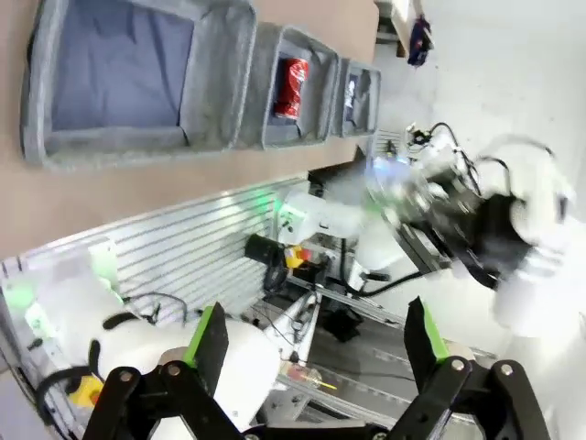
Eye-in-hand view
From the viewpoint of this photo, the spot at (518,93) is 271 centimeters away.
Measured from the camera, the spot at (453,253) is 31 centimeters away.
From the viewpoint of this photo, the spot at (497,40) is 263 centimeters away.
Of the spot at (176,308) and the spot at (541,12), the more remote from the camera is the spot at (541,12).
